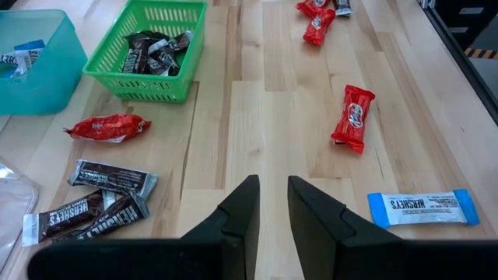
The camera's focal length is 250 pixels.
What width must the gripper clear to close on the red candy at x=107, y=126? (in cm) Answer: about 2.9 cm
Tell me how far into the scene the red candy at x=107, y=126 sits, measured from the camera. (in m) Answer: about 0.280 m
